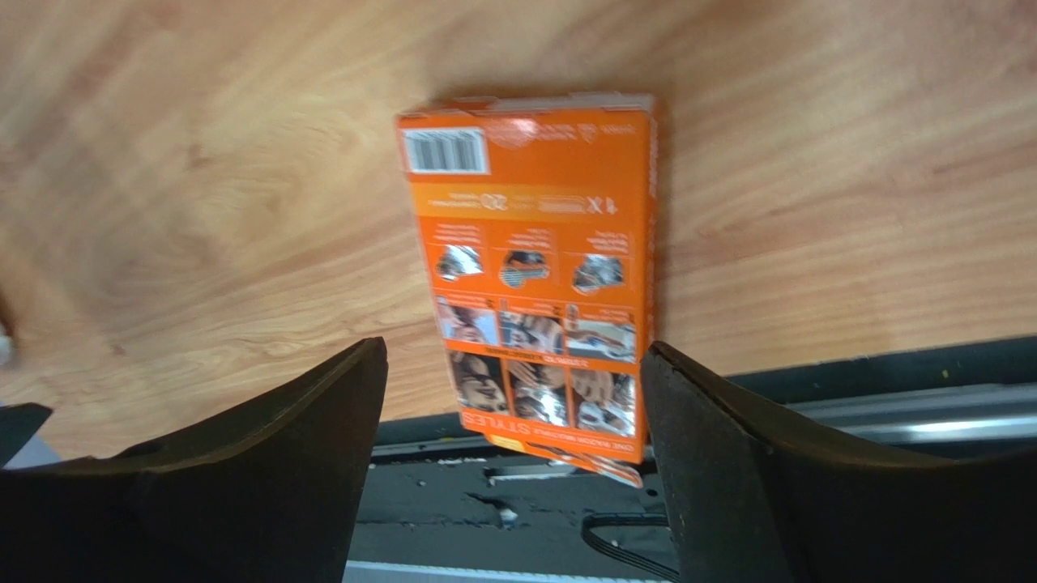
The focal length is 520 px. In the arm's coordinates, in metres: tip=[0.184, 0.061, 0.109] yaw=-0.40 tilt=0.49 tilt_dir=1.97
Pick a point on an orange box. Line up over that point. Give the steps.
Orange box: pixel (531, 168)
Spot straight below the gripper: (576, 243)
Offset right in the image ≈ -0.019 m
Offset up in the image ≈ 0.029 m
Image right, in the arm's axes = (cos(yaw), sin(yaw)) = (cos(-0.40), sin(-0.40)) = (0.921, -0.389)
Image up, in the arm's axes = (-sin(yaw), cos(yaw)) = (0.389, 0.921)
Move = offset right · image right + offset up · image up = -0.019 · (0.921, -0.389) + 0.029 · (0.389, 0.921) = (-0.006, 0.034) m
New position = tip + move = (0.184, 0.061) + (-0.006, 0.034) = (0.178, 0.095) m
Length of the move = √((-0.006)² + 0.034²) = 0.035 m
Lined up already (within 0.02 m)? 0.035 ≥ 0.02, so no
